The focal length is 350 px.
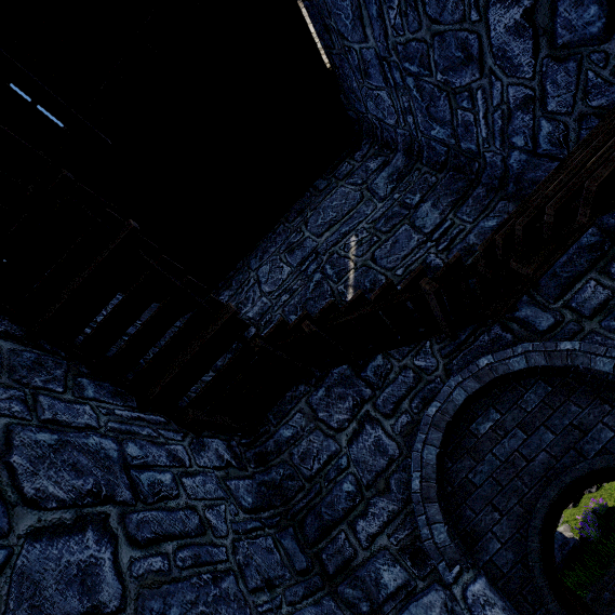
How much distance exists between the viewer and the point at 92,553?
2.70 meters

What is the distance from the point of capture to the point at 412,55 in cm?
478

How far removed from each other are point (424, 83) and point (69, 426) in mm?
6302

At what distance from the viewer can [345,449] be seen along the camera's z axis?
5183mm

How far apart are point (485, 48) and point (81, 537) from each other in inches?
244

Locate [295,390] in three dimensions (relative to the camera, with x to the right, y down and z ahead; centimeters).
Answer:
(-21, 141, 596)

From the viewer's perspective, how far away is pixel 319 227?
23.7ft

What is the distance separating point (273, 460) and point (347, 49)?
6.92m

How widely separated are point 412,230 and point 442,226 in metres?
0.50

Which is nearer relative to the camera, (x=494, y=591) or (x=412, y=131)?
(x=494, y=591)

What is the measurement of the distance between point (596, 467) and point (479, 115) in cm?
467

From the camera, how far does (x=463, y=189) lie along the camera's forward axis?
5.95 metres

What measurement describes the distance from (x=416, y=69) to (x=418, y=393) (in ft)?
15.4

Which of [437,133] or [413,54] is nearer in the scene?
[413,54]

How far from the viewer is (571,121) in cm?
387

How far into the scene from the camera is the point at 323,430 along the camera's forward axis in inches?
214

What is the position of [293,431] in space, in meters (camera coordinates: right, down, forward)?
(-0.23, 2.01, 5.68)

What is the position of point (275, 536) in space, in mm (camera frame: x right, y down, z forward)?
(-426, 2961, 4585)

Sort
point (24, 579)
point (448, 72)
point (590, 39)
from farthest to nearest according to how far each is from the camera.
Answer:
1. point (448, 72)
2. point (590, 39)
3. point (24, 579)

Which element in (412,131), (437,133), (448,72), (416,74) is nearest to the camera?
(448,72)

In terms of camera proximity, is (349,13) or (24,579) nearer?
(24,579)

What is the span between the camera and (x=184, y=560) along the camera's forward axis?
3282mm

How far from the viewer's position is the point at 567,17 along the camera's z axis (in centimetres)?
308
